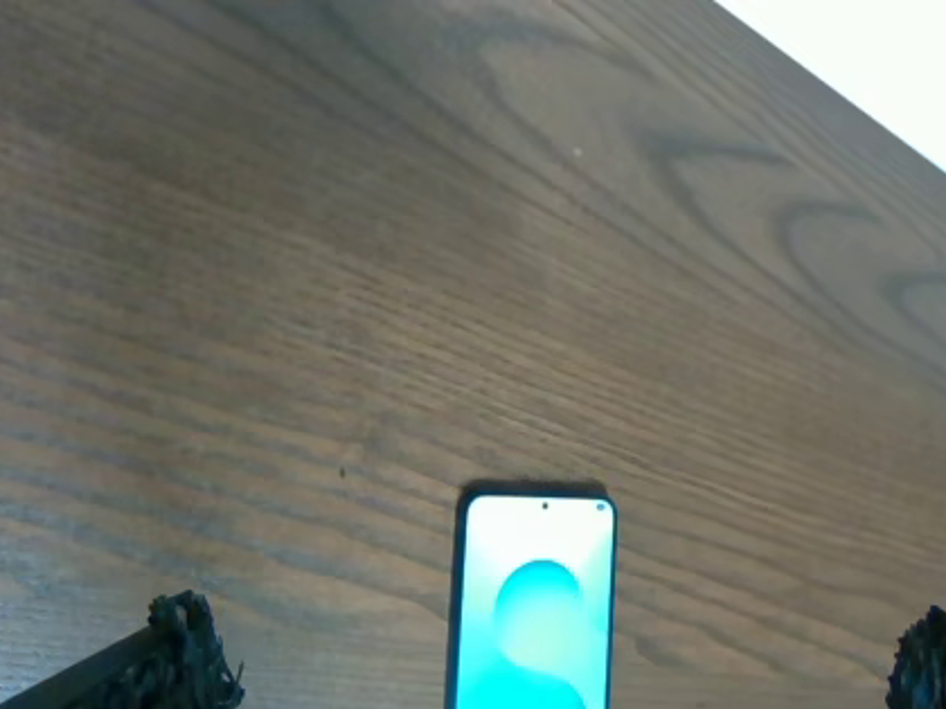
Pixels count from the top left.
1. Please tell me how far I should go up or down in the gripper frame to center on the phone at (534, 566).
4.8 in down
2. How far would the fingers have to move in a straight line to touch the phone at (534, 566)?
8.4 in
